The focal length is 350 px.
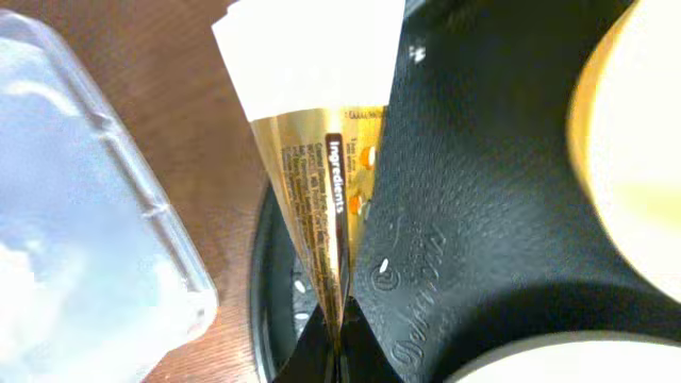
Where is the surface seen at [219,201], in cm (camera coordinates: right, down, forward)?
(-6.4, 0.5, 18.0)

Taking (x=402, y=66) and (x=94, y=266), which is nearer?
(x=402, y=66)

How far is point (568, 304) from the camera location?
0.151 meters

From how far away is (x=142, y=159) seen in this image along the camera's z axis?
0.184m

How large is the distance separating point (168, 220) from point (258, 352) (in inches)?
3.32

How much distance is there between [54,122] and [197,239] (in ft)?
0.331

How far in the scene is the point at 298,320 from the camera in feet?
0.594

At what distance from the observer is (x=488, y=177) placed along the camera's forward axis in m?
0.145

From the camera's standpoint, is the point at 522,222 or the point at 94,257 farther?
the point at 94,257

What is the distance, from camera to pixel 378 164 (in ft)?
0.504

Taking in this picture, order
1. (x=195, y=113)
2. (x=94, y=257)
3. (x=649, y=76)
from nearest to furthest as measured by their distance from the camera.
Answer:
1. (x=649, y=76)
2. (x=195, y=113)
3. (x=94, y=257)

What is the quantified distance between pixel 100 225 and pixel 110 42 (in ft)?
0.328

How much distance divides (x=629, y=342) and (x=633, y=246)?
0.060 metres

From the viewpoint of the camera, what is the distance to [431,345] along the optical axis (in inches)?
6.68

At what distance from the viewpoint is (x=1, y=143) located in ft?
0.652

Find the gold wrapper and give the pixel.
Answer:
(320, 214)

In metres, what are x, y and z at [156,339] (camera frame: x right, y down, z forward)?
(-0.114, 0.091, 0.211)

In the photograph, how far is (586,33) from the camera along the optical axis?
0.412 ft
